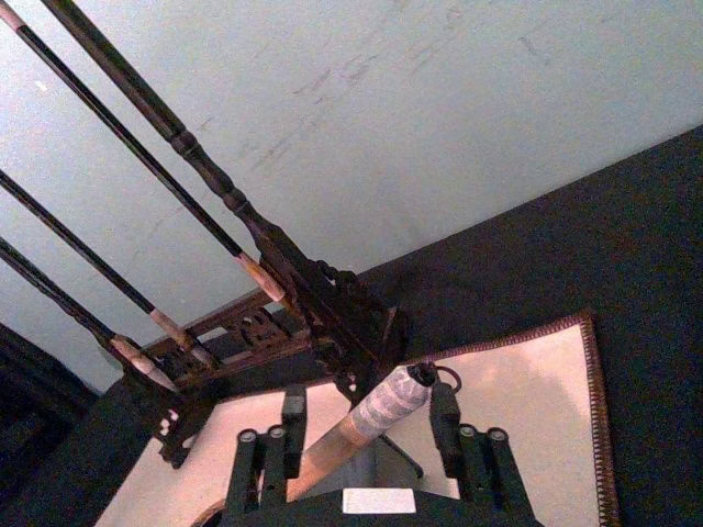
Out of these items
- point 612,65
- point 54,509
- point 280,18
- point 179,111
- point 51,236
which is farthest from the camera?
point 51,236

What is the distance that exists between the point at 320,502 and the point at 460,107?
311 millimetres

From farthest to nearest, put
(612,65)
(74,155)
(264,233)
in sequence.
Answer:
(74,155) → (612,65) → (264,233)

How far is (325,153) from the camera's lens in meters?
0.400

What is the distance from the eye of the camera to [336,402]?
33.0 cm

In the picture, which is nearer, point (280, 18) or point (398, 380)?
point (398, 380)

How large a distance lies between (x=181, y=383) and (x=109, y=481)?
215 millimetres

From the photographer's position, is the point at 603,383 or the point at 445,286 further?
the point at 445,286

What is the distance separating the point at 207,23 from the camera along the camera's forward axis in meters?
0.355

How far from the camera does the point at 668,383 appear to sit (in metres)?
0.183

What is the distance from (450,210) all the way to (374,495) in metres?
0.326

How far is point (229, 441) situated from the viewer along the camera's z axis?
0.394 metres

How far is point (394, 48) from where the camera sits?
1.061ft

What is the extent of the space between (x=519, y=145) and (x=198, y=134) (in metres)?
0.301

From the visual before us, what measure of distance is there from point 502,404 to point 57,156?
558 mm

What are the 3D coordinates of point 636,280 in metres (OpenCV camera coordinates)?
(0.156, 0.009, 0.232)

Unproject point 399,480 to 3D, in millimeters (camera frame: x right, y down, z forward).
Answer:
(24, 102, 203)

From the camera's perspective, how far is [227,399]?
0.458 meters

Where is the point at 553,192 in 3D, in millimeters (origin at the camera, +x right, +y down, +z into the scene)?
(163, -57, 343)

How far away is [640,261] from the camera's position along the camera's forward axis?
239mm

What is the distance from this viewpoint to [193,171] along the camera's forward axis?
0.467 metres

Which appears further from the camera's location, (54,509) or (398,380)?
(54,509)

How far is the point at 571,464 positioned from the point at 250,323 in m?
0.224
